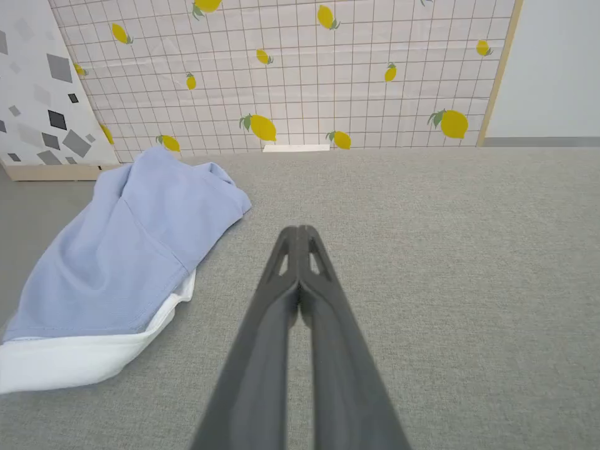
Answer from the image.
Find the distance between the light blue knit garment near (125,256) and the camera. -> about 24.2 cm
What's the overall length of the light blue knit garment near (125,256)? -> about 25.4 cm
